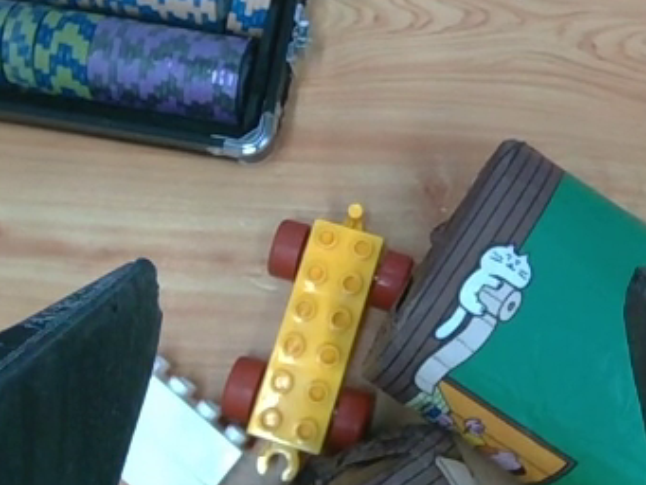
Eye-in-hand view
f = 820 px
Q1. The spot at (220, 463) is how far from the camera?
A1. About 34.5cm

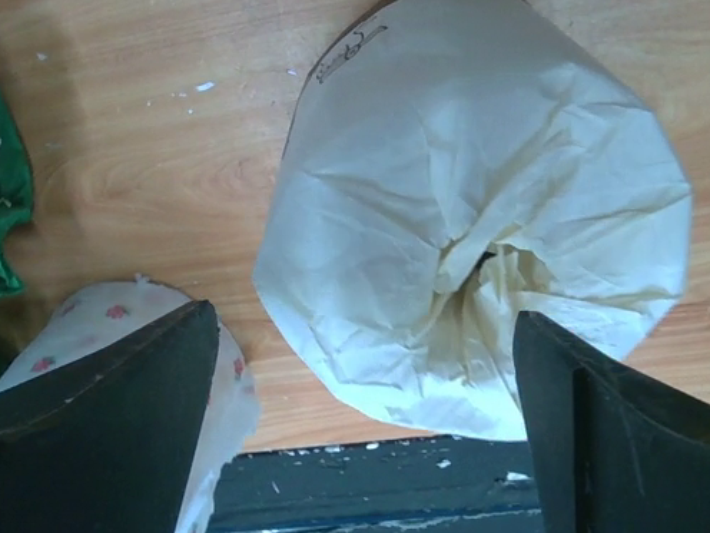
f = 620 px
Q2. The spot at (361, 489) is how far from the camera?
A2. About 37.6cm

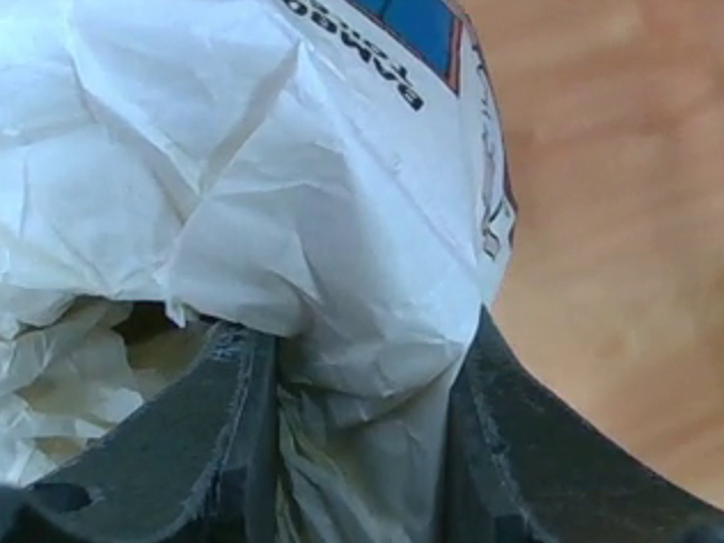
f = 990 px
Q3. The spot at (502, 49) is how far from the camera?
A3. About 38.9cm

